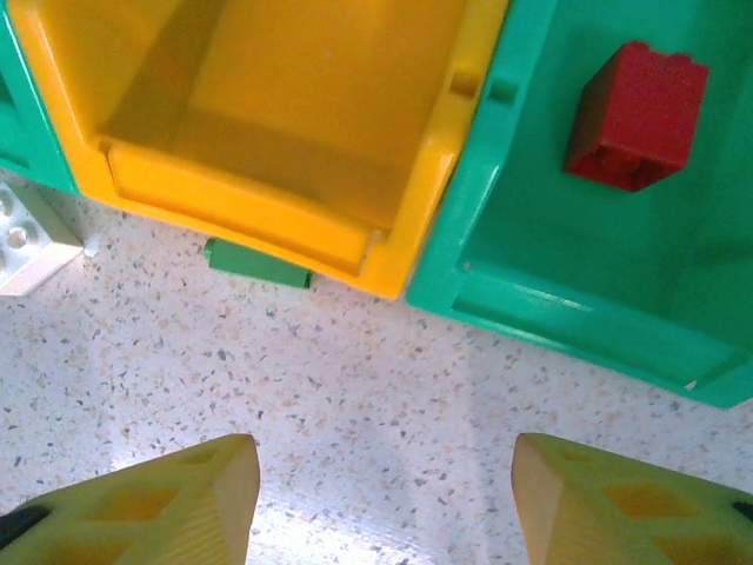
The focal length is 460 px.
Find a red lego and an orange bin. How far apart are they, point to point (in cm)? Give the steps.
Red lego: at (635, 114), depth ~ 15.8 cm
Orange bin: at (282, 107), depth ~ 19.1 cm
Difference in the image plane ~ 13.0 cm
Depth difference = 19.1 - 15.8 = 3.3 cm
Total distance = sqrt(difference in the image plane**2 + depth difference**2) = sqrt(13.0**2 + 3.3**2) = 13.4 cm
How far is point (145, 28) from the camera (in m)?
0.150
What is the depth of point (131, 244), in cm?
19.4
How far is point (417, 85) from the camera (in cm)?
19.0
